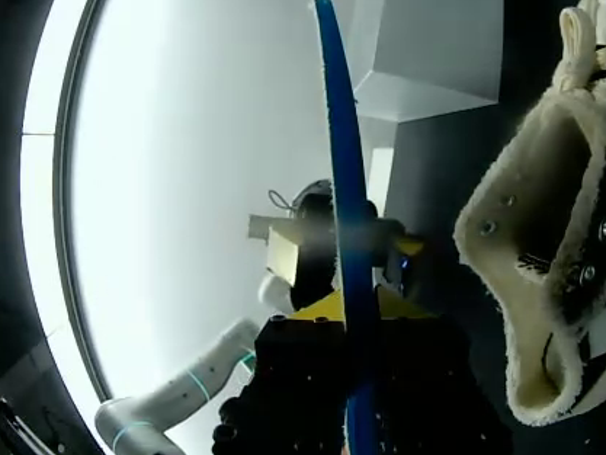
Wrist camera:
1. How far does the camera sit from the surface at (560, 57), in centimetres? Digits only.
15.1
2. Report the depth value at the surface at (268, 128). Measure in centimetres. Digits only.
144.7
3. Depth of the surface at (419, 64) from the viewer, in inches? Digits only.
9.6
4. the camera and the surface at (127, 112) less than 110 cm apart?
no
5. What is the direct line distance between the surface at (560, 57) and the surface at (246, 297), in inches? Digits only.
67.4
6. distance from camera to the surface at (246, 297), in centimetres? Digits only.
169.2
